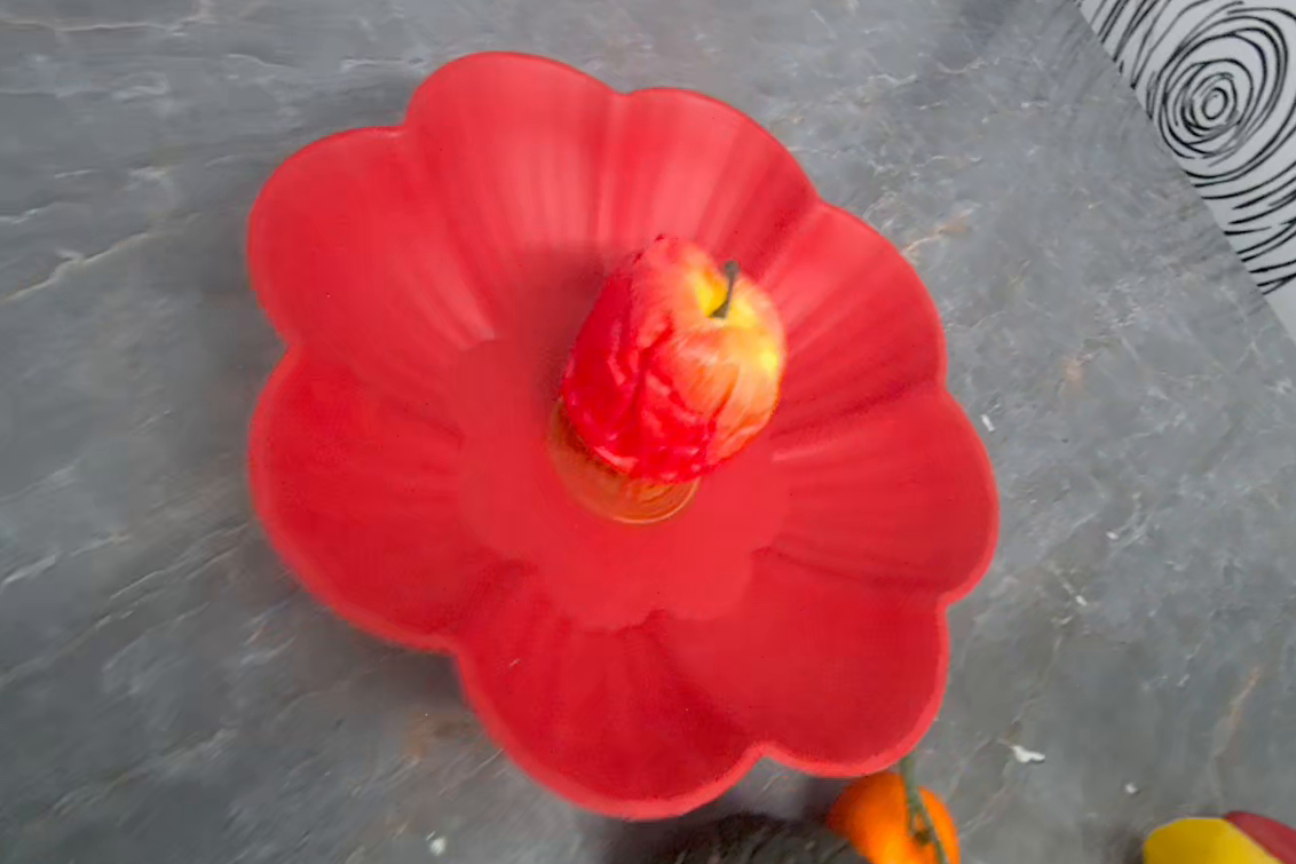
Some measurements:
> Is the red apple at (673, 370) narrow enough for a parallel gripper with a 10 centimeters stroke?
yes
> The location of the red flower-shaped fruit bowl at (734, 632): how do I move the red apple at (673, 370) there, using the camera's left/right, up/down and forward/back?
2.1 centimeters to the right, then 8.0 centimeters down, then 3.7 centimeters forward
